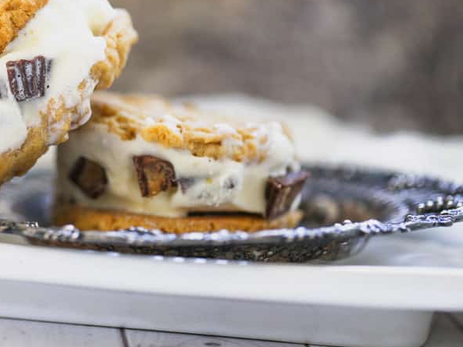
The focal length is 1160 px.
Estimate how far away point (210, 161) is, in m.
0.307
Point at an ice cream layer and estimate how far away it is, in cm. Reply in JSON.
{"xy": [7, 98], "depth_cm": 29.3}
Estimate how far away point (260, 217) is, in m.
0.320
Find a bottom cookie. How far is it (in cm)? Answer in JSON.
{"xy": [171, 221], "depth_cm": 31.2}
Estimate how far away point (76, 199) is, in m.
0.331
